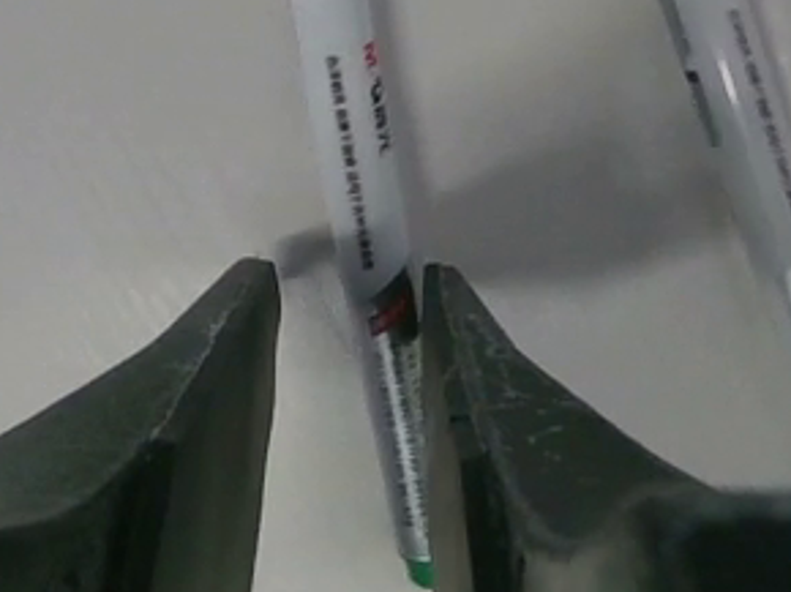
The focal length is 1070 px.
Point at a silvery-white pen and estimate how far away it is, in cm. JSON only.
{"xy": [707, 9], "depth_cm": 12.9}
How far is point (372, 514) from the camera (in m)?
0.17
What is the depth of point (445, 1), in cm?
13.6
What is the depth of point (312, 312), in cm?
15.7
